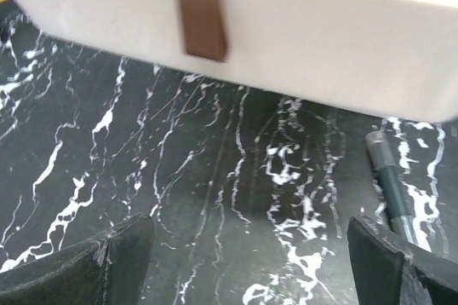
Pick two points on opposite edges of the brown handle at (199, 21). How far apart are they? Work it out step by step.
True span ≈ 2.0 cm
Endpoints: (181, 24), (223, 19)
Span in the image = √((223 − 181)² + (24 − 19)²) = 42 px
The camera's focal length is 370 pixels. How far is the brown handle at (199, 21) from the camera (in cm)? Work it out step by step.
Distance from the camera = focal length × true span ÷ span in the image = 370 × 2.0 ÷ 42 = 17.6 cm
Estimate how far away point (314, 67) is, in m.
0.178
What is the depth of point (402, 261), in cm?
9.4
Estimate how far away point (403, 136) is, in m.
0.363
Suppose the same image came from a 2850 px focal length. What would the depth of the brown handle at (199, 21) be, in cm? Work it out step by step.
Distance from the camera = focal length × true span ÷ span in the image = 2850 × 2.0 ÷ 42 = 135.7 cm
